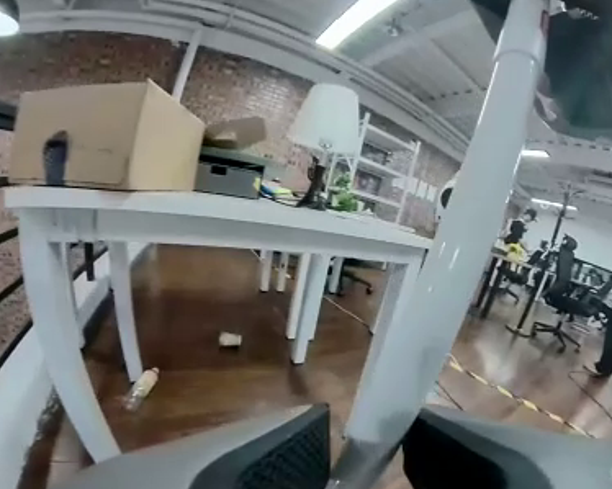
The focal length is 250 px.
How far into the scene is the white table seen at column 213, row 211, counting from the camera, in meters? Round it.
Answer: 0.35 meters
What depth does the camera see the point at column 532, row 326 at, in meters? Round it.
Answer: 2.09 meters
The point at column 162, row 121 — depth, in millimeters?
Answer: 325 millimeters
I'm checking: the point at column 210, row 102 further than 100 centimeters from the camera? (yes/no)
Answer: Yes
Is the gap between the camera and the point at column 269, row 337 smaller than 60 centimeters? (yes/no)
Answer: No
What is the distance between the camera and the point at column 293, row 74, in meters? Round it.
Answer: 3.06 meters
